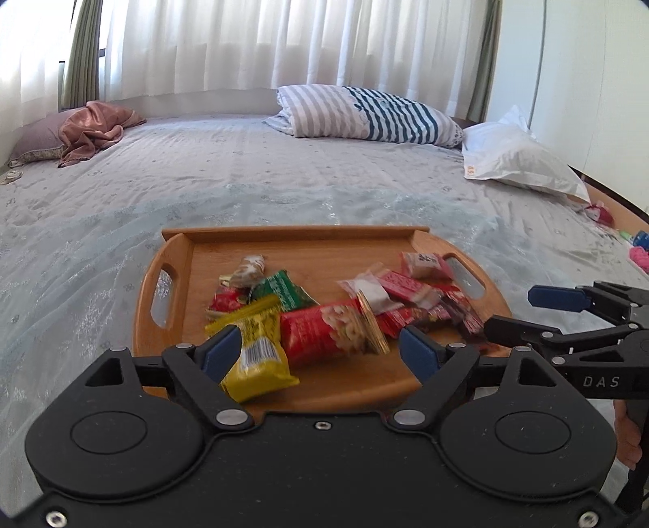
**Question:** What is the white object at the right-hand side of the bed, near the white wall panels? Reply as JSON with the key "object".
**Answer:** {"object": "white pillow"}

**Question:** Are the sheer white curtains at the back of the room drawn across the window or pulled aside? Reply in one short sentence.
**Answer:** The sheer white curtains are drawn across the window.

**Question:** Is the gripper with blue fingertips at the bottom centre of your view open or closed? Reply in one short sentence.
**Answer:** The gripper is open.

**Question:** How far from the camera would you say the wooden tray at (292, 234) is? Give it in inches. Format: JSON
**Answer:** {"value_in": 15.1}

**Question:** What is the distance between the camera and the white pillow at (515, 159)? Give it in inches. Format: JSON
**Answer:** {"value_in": 33.0}

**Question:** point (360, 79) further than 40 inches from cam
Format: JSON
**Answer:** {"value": true}

